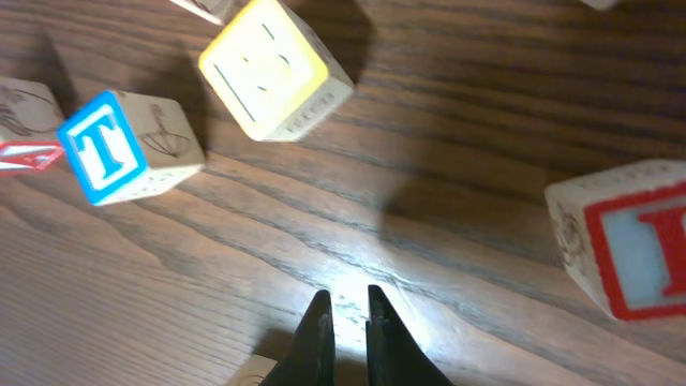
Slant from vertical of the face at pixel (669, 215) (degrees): 88
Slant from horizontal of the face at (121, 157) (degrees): 1
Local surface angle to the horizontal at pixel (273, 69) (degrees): 2
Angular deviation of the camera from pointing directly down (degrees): 18
